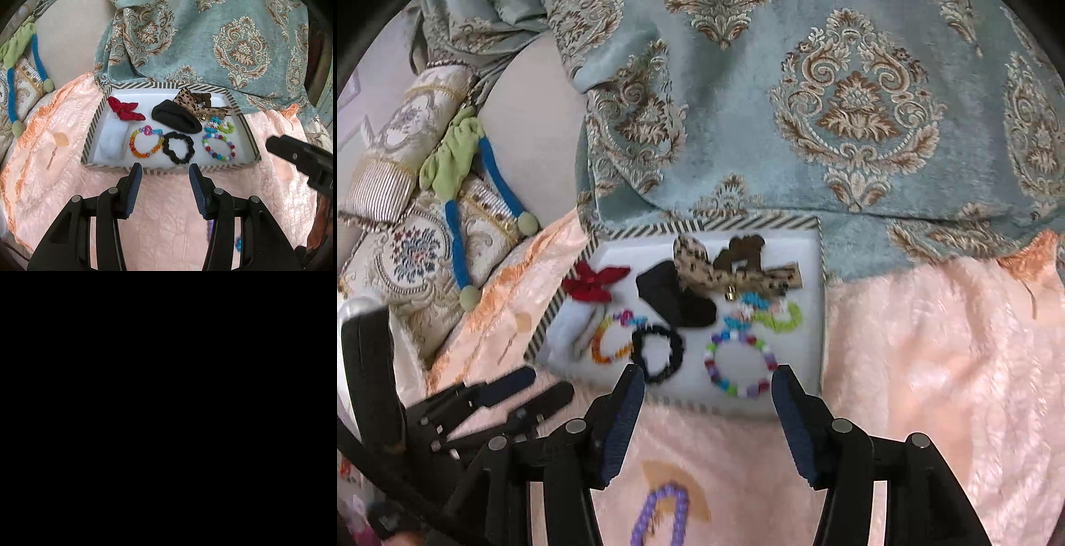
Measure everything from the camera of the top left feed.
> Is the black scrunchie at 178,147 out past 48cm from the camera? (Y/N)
N
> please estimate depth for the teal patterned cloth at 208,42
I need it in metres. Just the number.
0.285
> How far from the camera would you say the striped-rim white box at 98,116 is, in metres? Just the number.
0.249
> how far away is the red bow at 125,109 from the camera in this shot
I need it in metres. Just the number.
0.231
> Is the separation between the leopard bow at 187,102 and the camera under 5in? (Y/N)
N
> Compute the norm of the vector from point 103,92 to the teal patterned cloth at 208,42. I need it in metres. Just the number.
0.349
